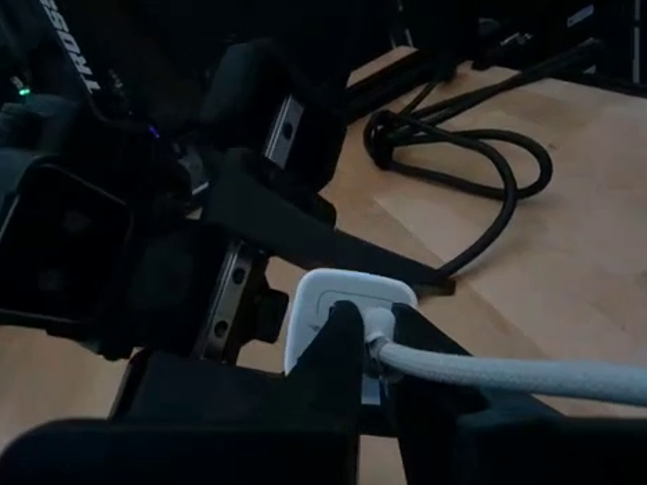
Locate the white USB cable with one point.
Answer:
[546,380]

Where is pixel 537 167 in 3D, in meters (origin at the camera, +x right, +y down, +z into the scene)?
(0.191, -0.067, 0.397)

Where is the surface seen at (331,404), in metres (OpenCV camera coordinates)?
(0.001, 0.022, 0.060)

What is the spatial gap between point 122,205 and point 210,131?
47 mm

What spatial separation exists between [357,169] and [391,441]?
33.4 cm

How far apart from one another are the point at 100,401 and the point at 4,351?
21.8 centimetres

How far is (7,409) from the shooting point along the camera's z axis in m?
0.425

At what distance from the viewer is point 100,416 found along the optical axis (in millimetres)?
368

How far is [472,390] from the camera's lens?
0.211ft

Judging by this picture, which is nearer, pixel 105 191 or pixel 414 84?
pixel 105 191

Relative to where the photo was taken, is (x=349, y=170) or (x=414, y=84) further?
(x=414, y=84)

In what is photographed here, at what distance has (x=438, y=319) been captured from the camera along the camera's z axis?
1.035 feet

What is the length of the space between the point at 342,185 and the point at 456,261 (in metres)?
0.208

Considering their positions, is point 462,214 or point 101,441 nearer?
point 101,441

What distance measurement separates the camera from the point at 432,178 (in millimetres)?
448

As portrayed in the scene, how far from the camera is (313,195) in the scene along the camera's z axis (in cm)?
17.4

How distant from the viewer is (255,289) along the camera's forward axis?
0.178m

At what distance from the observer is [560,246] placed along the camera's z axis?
0.324 m
